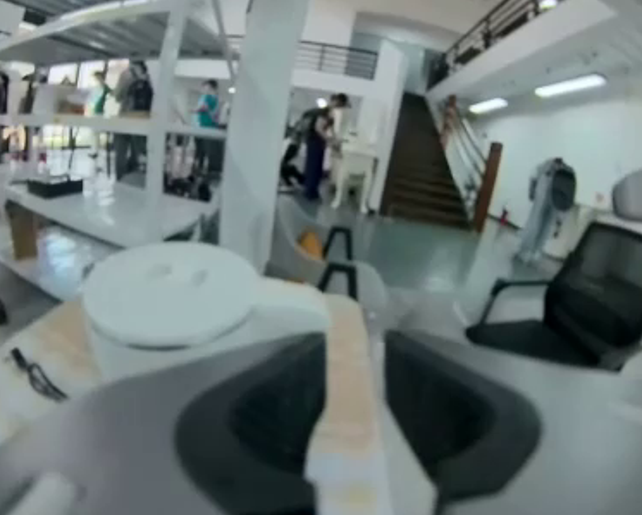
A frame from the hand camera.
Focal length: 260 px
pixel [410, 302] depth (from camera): 4.8 feet.
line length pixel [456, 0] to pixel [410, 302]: 24.3 feet.
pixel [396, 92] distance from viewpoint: 7.9 feet.
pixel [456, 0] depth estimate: 12.7 feet.
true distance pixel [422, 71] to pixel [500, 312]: 22.6 feet.
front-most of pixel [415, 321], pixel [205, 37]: Pixel [205, 37].
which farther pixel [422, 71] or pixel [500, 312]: Pixel [422, 71].
